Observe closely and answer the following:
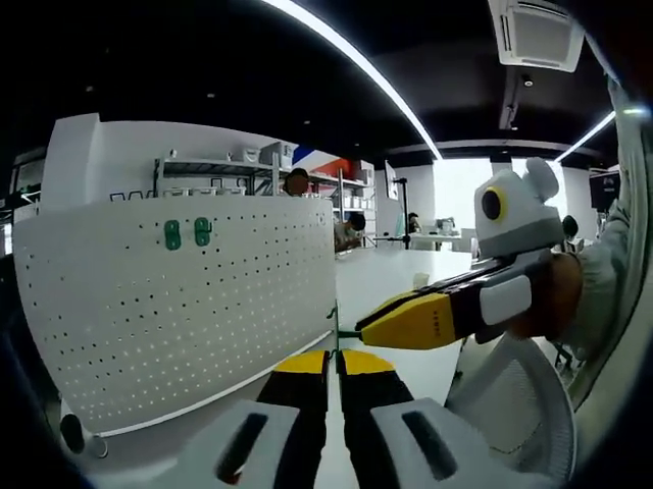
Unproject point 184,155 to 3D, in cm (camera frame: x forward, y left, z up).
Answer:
(213.5, 189.6, 121.8)

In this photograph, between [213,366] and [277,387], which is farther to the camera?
[213,366]

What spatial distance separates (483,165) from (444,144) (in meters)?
1.308

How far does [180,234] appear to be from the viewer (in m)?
0.266

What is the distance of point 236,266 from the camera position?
0.352 m

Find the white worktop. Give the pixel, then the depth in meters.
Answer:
(398, 275), 1.141 meters

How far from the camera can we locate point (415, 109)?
2795 mm

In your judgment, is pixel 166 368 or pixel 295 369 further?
pixel 166 368

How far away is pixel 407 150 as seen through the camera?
15.633ft

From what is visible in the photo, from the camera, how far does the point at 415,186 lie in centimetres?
520.4

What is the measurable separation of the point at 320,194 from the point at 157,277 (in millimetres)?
4191

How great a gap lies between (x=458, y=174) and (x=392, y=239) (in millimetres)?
4009

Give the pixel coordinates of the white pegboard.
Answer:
[184,306]

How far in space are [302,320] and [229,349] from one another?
0.654 ft

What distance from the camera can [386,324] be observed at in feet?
0.352

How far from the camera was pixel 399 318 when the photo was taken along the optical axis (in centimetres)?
10.5

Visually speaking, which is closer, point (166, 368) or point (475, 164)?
point (166, 368)

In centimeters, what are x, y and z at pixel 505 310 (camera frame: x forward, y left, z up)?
(8.4, -9.5, -3.3)

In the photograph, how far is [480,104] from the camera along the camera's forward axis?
226.4cm
